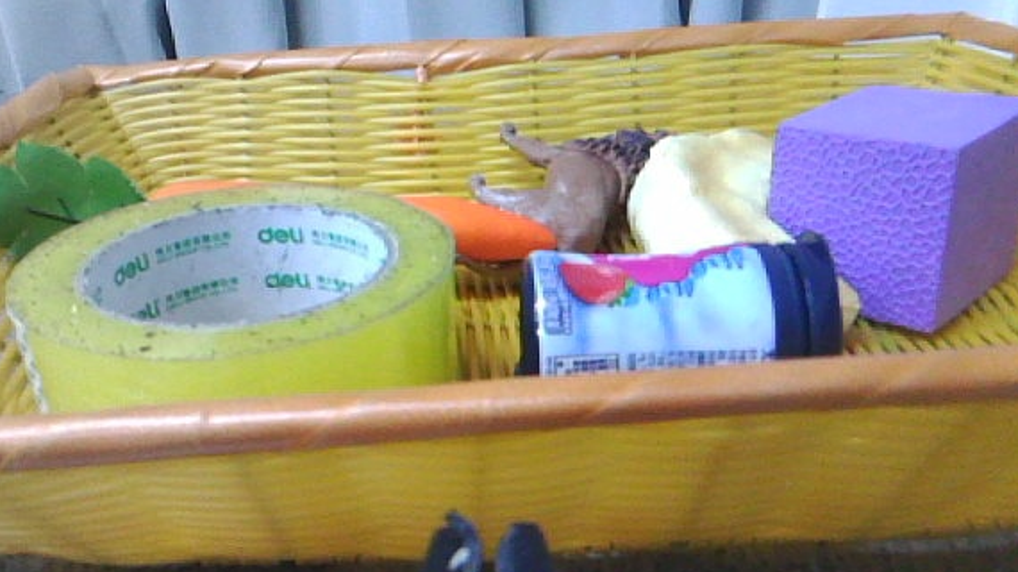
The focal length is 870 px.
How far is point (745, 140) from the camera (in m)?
0.340
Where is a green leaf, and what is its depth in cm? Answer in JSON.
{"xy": [34, 195], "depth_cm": 29.2}
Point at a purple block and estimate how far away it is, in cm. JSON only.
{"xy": [904, 199], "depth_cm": 26.5}
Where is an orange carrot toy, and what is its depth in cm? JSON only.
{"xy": [472, 227], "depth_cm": 30.8}
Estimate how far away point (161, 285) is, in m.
0.257
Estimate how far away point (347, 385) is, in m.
0.194
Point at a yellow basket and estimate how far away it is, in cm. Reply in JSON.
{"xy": [438, 458], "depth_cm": 15.6}
